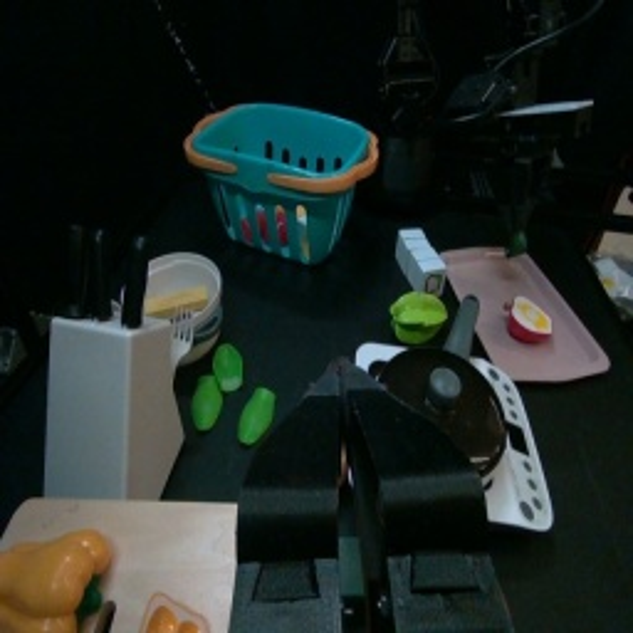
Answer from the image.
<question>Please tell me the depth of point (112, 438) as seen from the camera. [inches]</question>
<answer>11.8 inches</answer>
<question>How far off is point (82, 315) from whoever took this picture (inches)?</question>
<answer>12.2 inches</answer>
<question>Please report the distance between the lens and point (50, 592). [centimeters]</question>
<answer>20.4 centimeters</answer>
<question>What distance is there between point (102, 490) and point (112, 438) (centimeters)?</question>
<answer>3.4 centimeters</answer>
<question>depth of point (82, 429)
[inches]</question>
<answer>11.9 inches</answer>
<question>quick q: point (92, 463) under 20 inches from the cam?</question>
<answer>yes</answer>
